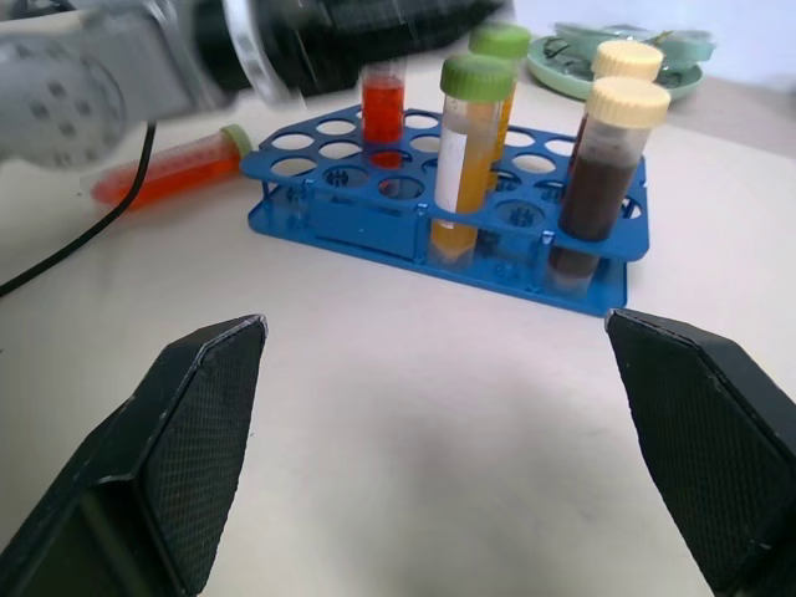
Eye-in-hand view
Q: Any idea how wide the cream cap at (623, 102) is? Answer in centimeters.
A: Around 3.3 cm, I'd say.
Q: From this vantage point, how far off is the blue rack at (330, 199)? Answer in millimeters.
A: 286 mm, roughly.
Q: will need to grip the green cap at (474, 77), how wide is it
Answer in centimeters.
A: Something like 3.3 cm.
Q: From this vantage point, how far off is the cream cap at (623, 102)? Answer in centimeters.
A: Its depth is about 21.1 cm.
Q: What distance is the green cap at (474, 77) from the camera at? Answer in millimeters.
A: Somewhere near 220 mm.
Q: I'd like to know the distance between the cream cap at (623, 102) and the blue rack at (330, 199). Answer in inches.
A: The distance is about 6.2 in.
